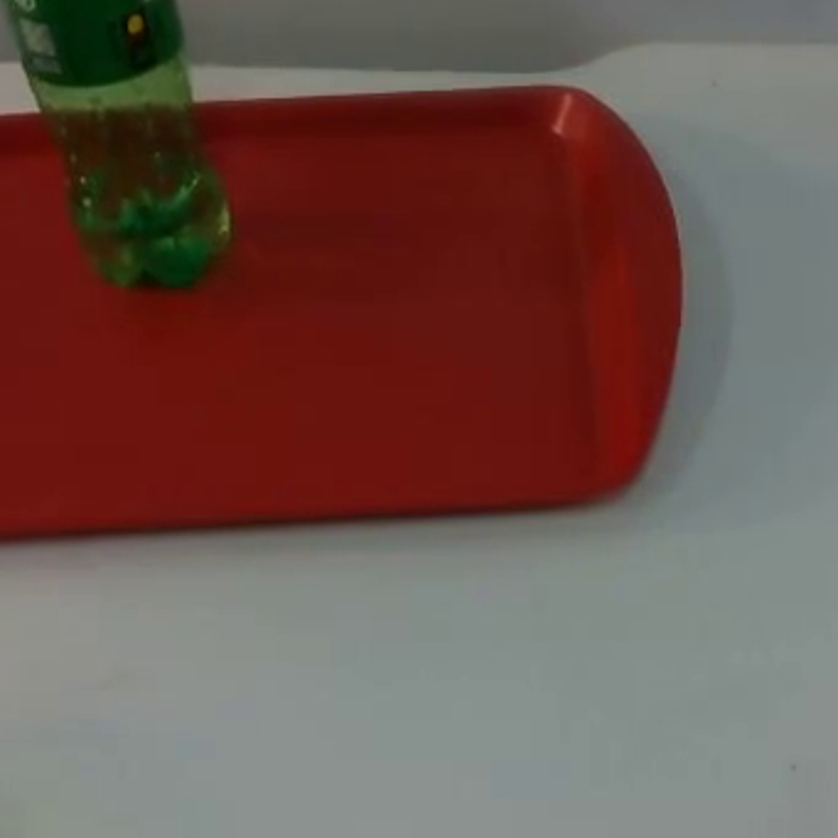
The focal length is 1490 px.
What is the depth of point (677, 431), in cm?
55.6
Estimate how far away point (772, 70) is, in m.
0.71
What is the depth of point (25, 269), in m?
0.63
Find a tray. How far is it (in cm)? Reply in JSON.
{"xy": [436, 328], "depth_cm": 59.7}
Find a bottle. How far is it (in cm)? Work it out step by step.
Location: (97, 33)
Opposite edges: (58, 140), (191, 97)
Size in the image = sqrt((191 - 58)^2 + (140 - 97)^2) = 140 px
Real size ≈ 5.3 cm
Distance = focal length * real size / size in the image = 1490 * 5.3 / 140 = 56.4 cm
